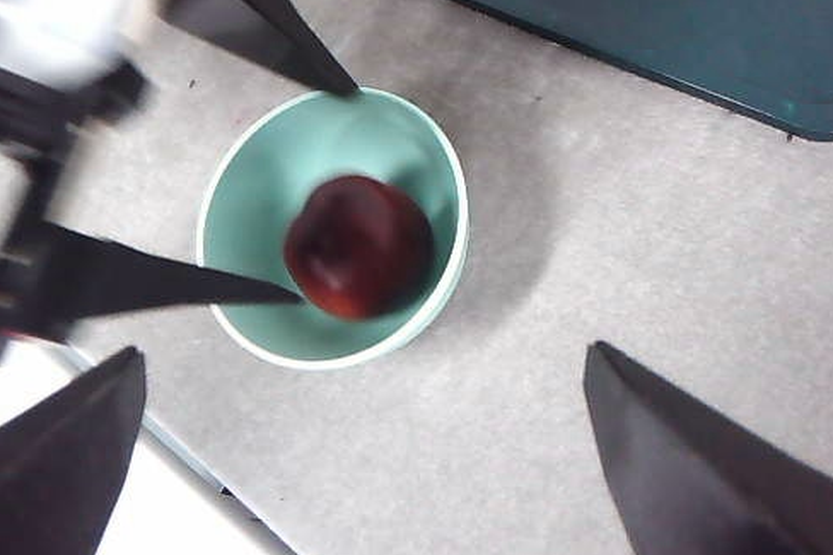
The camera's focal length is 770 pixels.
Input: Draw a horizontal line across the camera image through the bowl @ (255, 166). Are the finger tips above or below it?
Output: Below
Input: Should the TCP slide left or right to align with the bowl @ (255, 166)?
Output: Left
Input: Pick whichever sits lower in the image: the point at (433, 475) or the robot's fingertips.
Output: The point at (433, 475)
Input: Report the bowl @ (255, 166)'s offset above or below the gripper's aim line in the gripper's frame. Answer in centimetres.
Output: Down 4.7 centimetres
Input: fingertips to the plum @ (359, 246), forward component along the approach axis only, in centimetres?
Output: 16.5 centimetres
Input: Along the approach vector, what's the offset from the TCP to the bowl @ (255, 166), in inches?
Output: 8.9 inches
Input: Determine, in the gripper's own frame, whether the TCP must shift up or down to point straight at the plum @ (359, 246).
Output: Down
